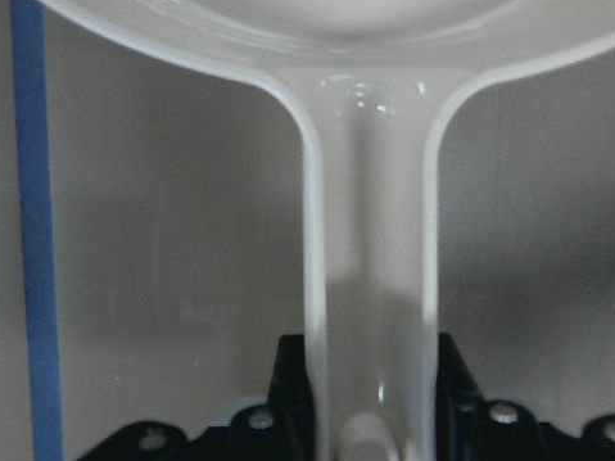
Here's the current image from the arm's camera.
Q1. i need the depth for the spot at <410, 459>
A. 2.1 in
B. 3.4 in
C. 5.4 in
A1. C. 5.4 in

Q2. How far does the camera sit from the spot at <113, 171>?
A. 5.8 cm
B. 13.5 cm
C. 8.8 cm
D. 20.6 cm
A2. D. 20.6 cm

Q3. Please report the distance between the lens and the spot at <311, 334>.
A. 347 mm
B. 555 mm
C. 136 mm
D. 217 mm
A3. C. 136 mm

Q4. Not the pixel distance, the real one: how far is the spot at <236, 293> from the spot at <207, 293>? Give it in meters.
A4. 0.010 m.

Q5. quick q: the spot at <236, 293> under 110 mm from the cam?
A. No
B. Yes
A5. A. No

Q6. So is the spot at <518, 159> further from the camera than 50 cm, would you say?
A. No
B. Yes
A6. A. No

